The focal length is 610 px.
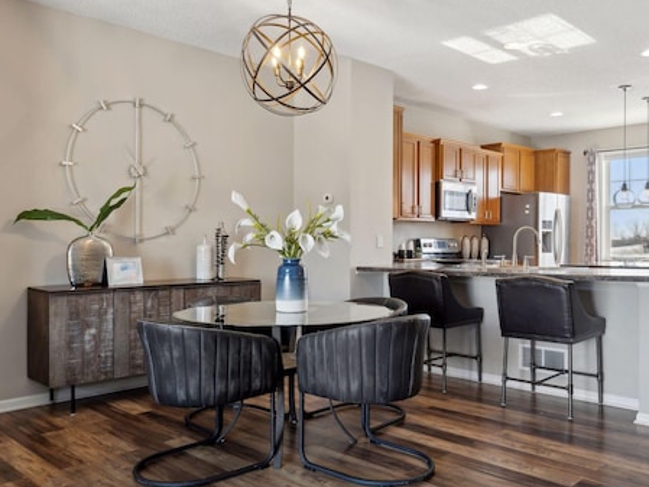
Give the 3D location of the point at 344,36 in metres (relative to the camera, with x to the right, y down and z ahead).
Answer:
(0.16, -1.58, 4.72)

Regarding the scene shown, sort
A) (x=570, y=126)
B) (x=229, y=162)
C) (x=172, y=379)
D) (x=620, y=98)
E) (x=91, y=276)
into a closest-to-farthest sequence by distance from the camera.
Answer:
(x=172, y=379), (x=91, y=276), (x=229, y=162), (x=620, y=98), (x=570, y=126)

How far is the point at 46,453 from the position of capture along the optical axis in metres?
3.22

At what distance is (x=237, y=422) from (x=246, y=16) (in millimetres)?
2754

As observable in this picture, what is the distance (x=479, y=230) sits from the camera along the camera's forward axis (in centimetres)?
807

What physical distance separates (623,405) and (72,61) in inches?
174

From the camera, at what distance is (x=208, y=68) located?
16.8 feet

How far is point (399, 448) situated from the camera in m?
3.08

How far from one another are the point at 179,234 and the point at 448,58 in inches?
106

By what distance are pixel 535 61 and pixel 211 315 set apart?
3.71 meters

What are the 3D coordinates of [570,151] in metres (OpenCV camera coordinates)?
(3.44, -1.29, 8.44)

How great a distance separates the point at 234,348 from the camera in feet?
8.95

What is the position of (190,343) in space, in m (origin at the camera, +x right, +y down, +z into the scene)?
(-0.58, 0.43, 2.67)

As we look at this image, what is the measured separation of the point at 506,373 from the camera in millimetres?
4172

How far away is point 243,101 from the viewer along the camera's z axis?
536 centimetres

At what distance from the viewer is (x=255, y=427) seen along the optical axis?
3.60 meters

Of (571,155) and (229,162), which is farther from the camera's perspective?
(571,155)

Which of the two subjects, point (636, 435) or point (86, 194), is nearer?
point (636, 435)

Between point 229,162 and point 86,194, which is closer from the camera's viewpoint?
point 86,194

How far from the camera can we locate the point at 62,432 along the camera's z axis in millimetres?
3582

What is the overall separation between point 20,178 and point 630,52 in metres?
4.72

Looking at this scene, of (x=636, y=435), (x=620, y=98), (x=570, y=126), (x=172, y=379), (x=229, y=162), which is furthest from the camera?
(x=570, y=126)

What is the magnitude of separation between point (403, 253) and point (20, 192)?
397cm
